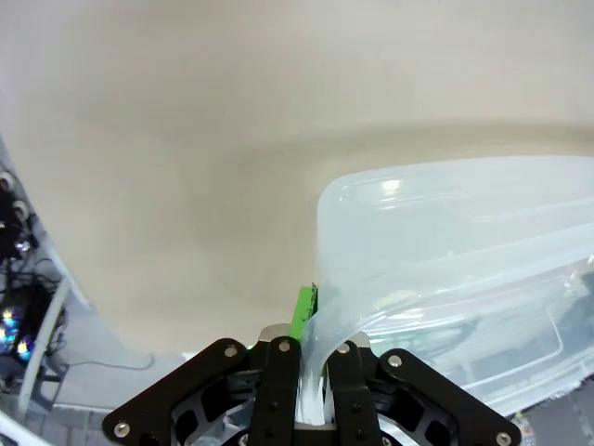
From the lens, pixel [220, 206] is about 20 centimeters away.
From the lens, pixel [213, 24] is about 13 centimeters away.
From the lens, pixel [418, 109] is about 17 centimeters away.
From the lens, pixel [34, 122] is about 14 centimeters away.
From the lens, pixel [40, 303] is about 135 centimeters away.
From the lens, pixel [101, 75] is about 14 centimeters away.
